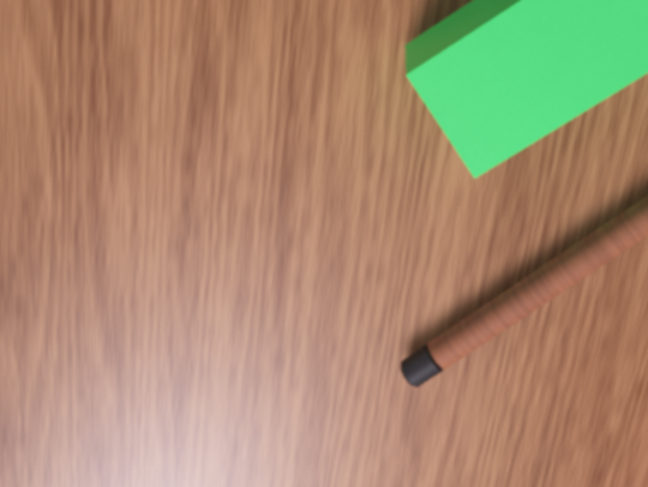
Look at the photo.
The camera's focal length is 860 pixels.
Depth-wise, along the approach, pixel (x=124, y=247) lies in front of the fingers by 5.2 in.
Between the block at pixel (x=573, y=26) and the pen at pixel (x=556, y=276), the end-of-arm tool is nearest to the block.
Laterally, pixel (x=124, y=247) lies away from the gripper tips by 2.6 in left.
